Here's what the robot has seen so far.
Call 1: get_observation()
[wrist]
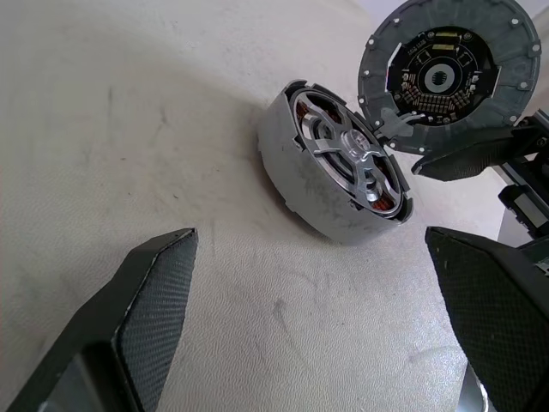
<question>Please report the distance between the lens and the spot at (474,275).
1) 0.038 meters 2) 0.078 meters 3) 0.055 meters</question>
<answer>2</answer>
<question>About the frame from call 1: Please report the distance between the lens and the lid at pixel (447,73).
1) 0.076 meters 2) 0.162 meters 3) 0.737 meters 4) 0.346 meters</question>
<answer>2</answer>
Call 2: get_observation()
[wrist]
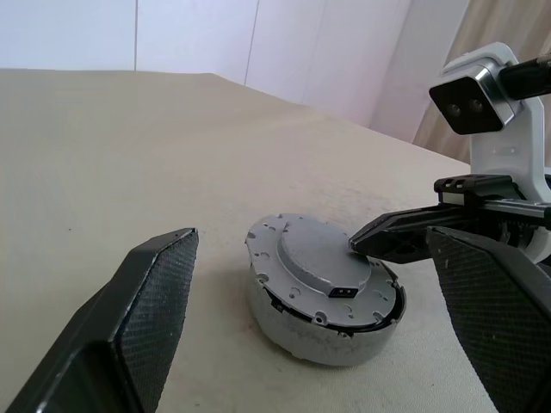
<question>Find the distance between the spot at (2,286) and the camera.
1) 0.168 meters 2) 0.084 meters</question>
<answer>1</answer>
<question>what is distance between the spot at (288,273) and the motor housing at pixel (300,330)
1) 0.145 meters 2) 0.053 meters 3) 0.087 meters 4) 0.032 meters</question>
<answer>4</answer>
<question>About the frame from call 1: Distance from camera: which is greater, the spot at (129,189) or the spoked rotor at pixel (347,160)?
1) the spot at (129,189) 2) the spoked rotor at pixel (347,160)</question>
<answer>2</answer>
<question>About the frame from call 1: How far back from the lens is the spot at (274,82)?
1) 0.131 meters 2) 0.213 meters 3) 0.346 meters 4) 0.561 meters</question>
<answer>2</answer>
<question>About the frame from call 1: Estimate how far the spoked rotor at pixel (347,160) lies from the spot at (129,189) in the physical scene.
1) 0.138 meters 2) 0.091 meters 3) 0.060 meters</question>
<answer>2</answer>
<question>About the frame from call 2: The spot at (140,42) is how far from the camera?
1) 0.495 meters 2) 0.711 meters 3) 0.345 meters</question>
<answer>2</answer>
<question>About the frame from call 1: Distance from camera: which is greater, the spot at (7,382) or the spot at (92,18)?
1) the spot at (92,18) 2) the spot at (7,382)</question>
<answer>1</answer>
